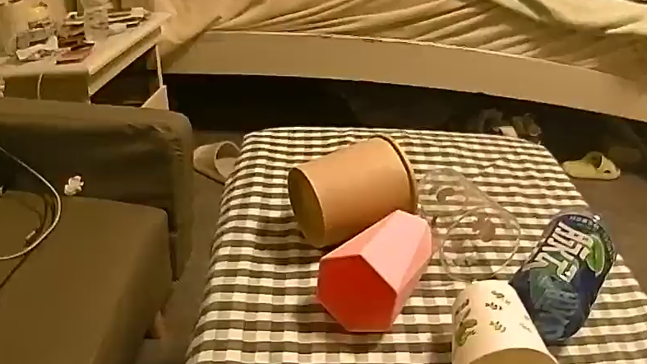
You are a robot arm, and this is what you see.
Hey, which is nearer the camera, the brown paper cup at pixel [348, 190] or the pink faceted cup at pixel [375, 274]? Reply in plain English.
Between the brown paper cup at pixel [348, 190] and the pink faceted cup at pixel [375, 274], the lens is nearest to the pink faceted cup.
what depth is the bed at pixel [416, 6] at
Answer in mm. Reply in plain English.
Looking through the camera, the bed at pixel [416, 6] is about 1333 mm away.
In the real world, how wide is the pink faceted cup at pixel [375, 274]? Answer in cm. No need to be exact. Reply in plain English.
The pink faceted cup at pixel [375, 274] is approximately 6 cm in width.
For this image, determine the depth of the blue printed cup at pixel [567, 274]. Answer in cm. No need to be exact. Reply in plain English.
Relative to the camera, the blue printed cup at pixel [567, 274] sits at a depth of 33 cm.
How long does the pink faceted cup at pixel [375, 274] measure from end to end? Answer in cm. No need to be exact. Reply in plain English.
Taking its longest dimension, the pink faceted cup at pixel [375, 274] measures about 10 cm.
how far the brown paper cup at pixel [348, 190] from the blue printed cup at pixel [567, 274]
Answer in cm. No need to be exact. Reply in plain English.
Measured in 3D, the distance from the brown paper cup at pixel [348, 190] to the blue printed cup at pixel [567, 274] is 18 cm.
